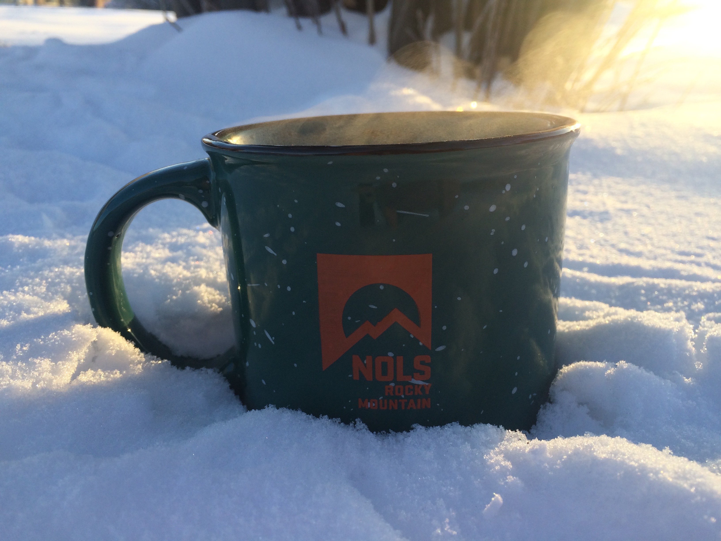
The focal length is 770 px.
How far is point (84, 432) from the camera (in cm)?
20.5
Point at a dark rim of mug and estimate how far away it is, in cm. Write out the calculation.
Pixel: (397, 149)
Endpoints: (207, 145), (576, 134)
Apparent span = sqrt((576 - 207)^2 + (145 - 134)^2) = 369 px
Physical span: about 8.7 cm
Depth = focal length * physical span / apparent span = 770 * 8.7 / 369 = 18.2 cm
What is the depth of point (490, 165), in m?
0.184
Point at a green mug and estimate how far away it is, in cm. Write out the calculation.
Pixel: (373, 263)
Endpoints: (85, 252), (557, 270)
Apparent span = sqrt((557 - 85)^2 + (270 - 252)^2) = 472 px
Physical span: about 12.0 cm
Depth = focal length * physical span / apparent span = 770 * 12.0 / 472 = 19.6 cm
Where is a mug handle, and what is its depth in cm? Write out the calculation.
Pixel: (111, 250)
Endpoints: (122, 337), (160, 169)
Apparent span = sqrt((160 - 122)^2 + (337 - 169)^2) = 172 px
Physical span: about 5.0 cm
Depth = focal length * physical span / apparent span = 770 * 5.0 / 172 = 22.4 cm
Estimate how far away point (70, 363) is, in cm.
22.6
